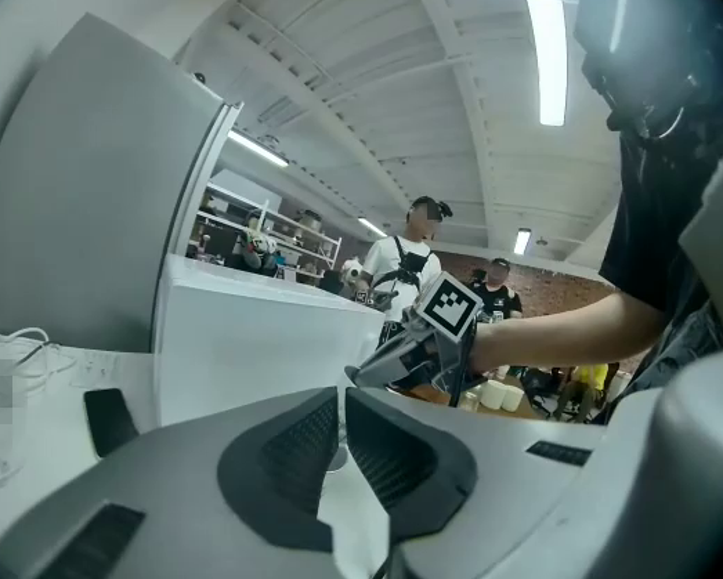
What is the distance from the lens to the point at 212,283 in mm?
233

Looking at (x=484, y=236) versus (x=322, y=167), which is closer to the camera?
(x=322, y=167)

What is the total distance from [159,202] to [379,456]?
672mm

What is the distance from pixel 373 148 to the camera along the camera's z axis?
2.66 meters

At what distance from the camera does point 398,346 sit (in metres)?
0.28

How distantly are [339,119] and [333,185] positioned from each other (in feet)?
6.28

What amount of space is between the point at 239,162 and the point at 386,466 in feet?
14.47

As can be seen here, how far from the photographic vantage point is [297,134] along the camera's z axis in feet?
8.47

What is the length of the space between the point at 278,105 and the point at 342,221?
280.9 cm

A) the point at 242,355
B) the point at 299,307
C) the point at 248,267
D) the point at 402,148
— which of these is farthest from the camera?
the point at 402,148

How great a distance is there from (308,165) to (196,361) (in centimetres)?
409.4

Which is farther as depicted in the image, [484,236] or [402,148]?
[484,236]

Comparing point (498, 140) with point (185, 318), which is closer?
point (185, 318)

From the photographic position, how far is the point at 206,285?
21.5 centimetres

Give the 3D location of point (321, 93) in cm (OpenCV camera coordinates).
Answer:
(-41.4, -221.8, 177.2)

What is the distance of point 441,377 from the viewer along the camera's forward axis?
256mm

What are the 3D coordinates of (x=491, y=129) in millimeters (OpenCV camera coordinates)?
(1436, -1701, 1713)

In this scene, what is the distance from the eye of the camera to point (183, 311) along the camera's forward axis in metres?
0.18

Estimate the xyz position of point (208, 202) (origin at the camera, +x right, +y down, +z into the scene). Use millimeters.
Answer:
(-2505, -1426, 2741)

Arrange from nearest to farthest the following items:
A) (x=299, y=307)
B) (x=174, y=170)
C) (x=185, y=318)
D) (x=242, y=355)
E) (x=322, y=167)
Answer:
(x=185, y=318)
(x=242, y=355)
(x=299, y=307)
(x=174, y=170)
(x=322, y=167)

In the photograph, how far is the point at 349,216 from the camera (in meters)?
4.62

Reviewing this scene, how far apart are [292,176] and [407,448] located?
4.52 m

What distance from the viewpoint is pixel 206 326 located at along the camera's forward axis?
0.21 meters
